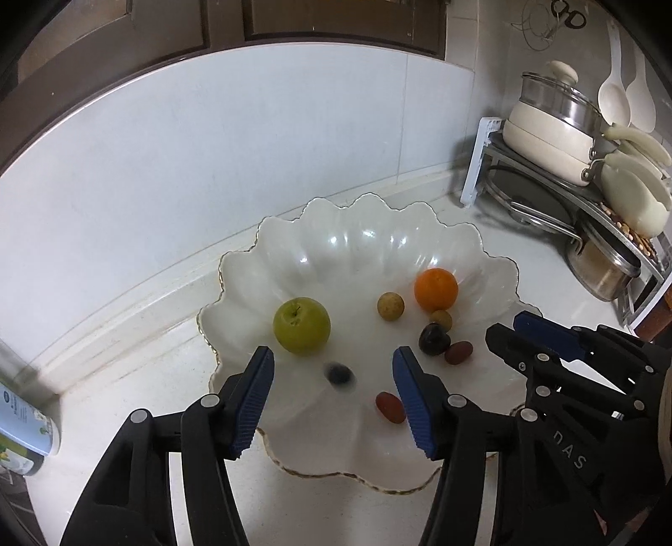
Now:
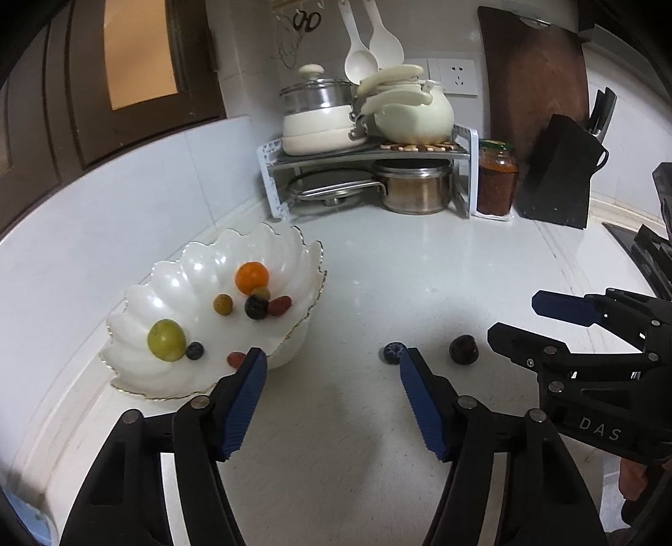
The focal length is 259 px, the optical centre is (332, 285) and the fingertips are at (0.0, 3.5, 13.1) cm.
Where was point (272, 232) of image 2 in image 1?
[481, 244]
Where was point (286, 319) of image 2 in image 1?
[459, 372]
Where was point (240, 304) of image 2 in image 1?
[410, 318]
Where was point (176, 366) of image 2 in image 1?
[299, 365]
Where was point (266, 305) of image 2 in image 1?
[448, 347]
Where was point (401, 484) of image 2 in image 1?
out of view
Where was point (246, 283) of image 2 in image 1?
[431, 298]
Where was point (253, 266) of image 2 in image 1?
[448, 279]
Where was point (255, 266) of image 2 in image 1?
[450, 282]
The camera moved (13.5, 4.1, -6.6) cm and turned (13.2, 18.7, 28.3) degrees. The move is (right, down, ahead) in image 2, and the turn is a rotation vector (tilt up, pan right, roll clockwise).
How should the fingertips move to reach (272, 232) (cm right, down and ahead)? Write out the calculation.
In image 1: (481, 244)
Lens distortion: too large to triangulate
Depth by eye ≈ 34.8 cm
Right of the camera ≈ -8.4 cm
Down from the camera ≈ -7.4 cm
From the fingertips = (right, down, depth) − fingertips = (-8.4, -7.4, 34.8) − (0.0, 3.5, 13.1) = (-8.4, -10.9, 21.7) cm
Is that point where the fingertips would close? no
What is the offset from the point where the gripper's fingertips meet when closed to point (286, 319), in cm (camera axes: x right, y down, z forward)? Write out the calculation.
In image 1: (459, 372)
Lens distortion: too large to triangulate
Depth by eye ≈ 28.1 cm
Right of the camera ≈ -5.2 cm
Down from the camera ≈ 3.8 cm
From the fingertips = (right, down, depth) − fingertips = (-5.2, 3.8, 28.1) − (0.0, 3.5, 13.1) = (-5.2, 0.3, 15.0) cm
Is that point where the fingertips would close? no
